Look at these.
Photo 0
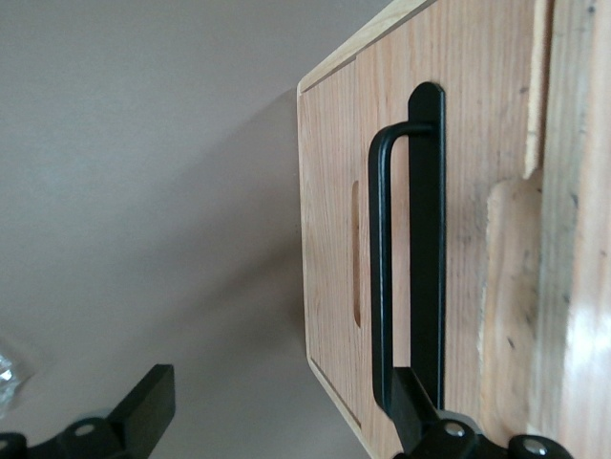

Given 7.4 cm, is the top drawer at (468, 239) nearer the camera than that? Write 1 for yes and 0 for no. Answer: 0
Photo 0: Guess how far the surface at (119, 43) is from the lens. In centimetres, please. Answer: 35.5
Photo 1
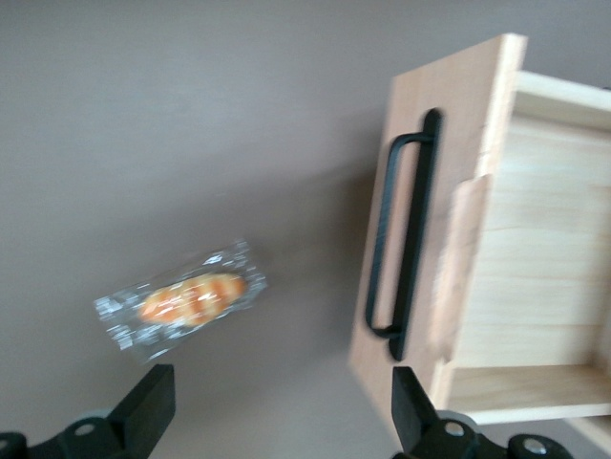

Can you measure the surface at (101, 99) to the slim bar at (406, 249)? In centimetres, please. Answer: 38.6
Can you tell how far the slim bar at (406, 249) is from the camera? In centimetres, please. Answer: 29.5
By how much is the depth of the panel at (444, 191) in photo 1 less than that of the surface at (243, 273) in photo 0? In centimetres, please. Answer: 15.9
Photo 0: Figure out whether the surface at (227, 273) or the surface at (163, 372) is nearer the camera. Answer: surface at (163, 372)
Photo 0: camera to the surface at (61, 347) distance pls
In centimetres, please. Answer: 37.1
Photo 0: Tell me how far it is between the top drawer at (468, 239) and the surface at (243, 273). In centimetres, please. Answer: 29.7
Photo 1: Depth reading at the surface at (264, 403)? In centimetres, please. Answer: 55.3
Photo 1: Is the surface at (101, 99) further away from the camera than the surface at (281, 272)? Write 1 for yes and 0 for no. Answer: 0
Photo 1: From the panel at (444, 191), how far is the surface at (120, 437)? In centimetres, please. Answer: 23.7
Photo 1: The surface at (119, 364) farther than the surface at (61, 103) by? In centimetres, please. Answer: 6.8
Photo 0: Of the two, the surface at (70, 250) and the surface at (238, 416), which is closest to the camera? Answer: surface at (70, 250)
